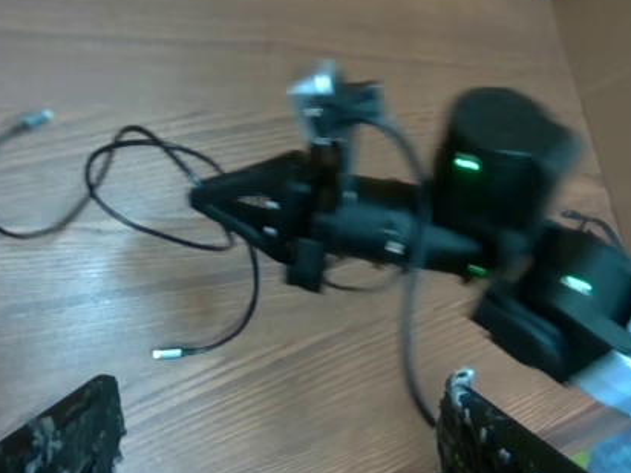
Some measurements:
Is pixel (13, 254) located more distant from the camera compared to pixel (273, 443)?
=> No
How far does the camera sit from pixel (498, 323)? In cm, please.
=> Approx. 30.0 cm
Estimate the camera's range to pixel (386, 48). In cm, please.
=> Approx. 75.4 cm
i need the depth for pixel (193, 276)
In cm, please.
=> Approx. 53.6 cm
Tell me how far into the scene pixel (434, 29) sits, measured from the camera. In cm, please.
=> Approx. 81.7 cm
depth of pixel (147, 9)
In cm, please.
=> Approx. 57.3 cm
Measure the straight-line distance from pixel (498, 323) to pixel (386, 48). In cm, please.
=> Approx. 56.5 cm
